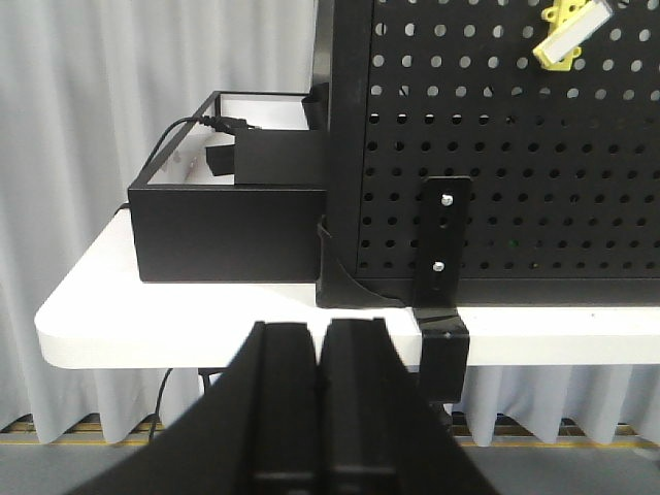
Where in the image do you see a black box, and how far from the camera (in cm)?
[232, 221], 35 cm

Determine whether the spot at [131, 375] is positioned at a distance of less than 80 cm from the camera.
Nope

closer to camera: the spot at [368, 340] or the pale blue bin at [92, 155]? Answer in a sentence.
I don't see a pale blue bin.

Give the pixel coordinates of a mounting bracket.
[444, 248]

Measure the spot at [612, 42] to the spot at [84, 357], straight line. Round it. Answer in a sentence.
I'd say 37 cm.

